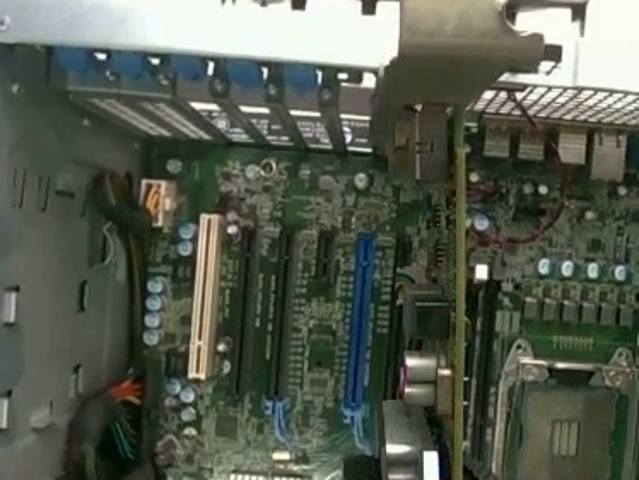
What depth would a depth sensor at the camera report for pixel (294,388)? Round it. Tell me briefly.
The estimated depth of pixel (294,388) from the camera is 36 cm.
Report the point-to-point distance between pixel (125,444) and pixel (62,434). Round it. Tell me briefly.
The estimated distance from pixel (62,434) to pixel (125,444) is 4 cm.
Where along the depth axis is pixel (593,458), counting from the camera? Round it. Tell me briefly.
Pixel (593,458) lies at roughly 35 cm from the camera.
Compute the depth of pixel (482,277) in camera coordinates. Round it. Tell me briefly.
Measured from the camera, pixel (482,277) is 34 cm away.
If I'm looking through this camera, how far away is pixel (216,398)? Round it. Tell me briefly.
In camera coordinates, pixel (216,398) has a depth of 36 cm.
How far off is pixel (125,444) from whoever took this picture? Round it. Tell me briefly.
Pixel (125,444) is at a depth of 34 cm.
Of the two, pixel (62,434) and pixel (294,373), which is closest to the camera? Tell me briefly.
The nearer to the camera, of pixel (62,434) and pixel (294,373), is pixel (62,434).
